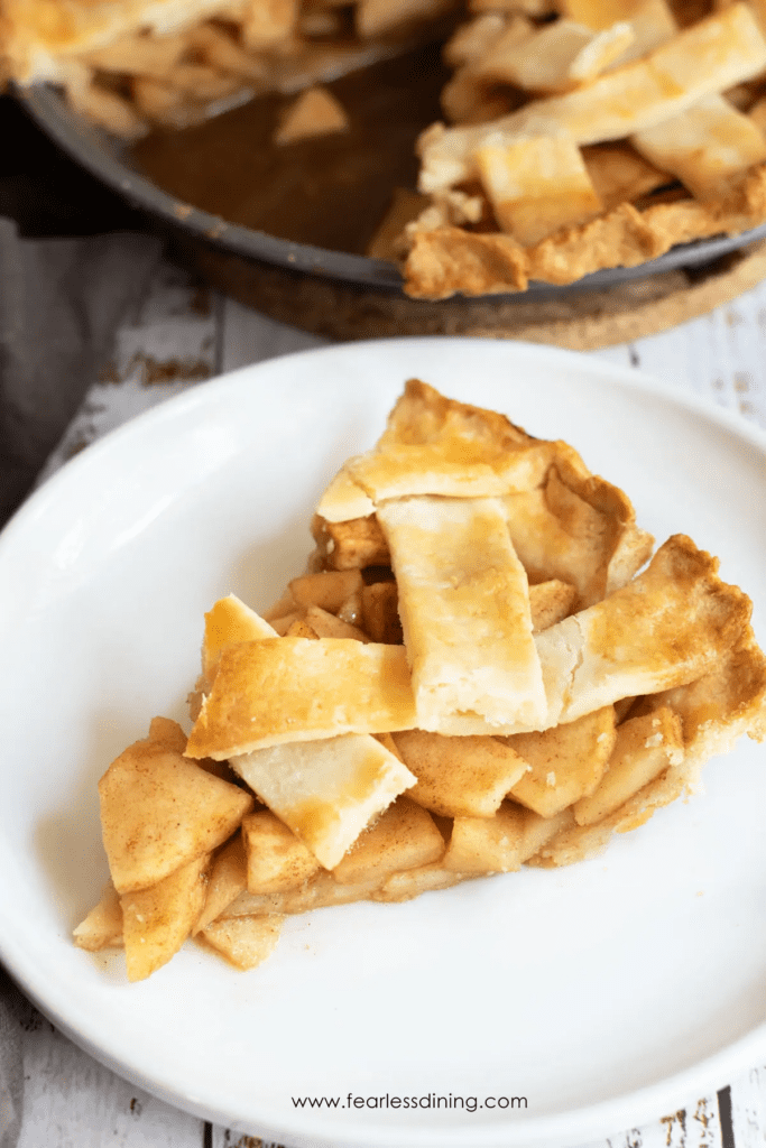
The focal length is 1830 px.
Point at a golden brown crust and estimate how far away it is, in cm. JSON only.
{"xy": [307, 709], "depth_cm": 33.7}
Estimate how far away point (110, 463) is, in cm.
41.8
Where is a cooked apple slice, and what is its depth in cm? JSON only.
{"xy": [163, 814], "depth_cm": 33.7}
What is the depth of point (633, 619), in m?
0.358
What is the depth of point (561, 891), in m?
0.358
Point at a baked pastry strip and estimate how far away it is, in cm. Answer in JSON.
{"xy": [463, 614], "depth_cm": 34.9}
